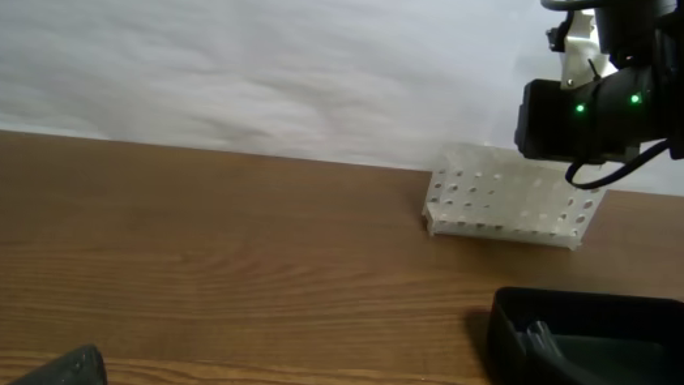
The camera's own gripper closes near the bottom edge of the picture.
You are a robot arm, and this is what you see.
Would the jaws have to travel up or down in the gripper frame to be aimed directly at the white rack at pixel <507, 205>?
down
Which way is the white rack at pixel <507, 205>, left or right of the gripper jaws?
right
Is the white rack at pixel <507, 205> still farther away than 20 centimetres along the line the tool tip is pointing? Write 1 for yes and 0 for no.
1
